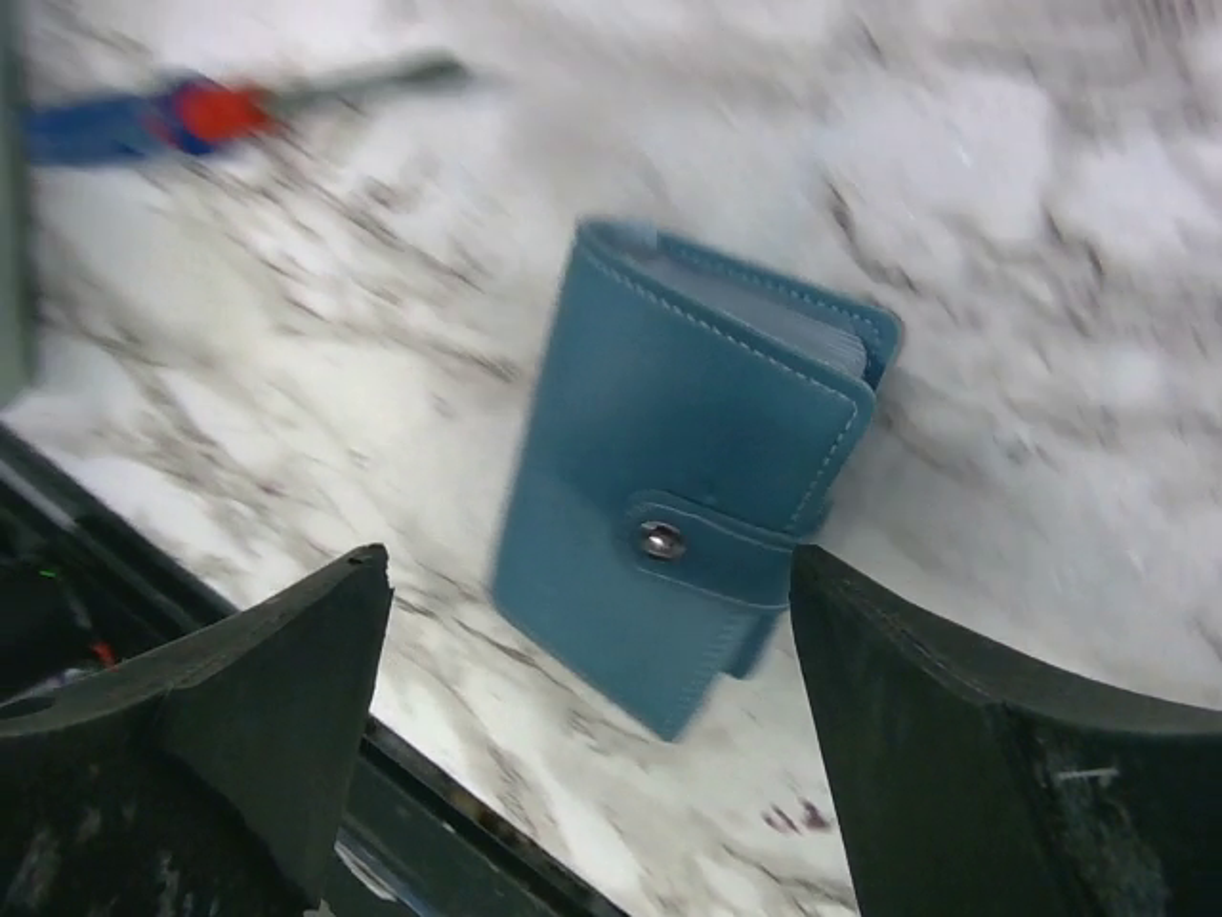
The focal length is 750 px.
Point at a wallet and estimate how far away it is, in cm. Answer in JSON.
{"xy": [701, 409], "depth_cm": 14.9}
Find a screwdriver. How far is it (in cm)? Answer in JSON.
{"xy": [197, 115], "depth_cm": 20.7}
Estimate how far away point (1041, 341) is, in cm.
14.3
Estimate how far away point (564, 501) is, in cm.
17.3
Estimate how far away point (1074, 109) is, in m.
0.128
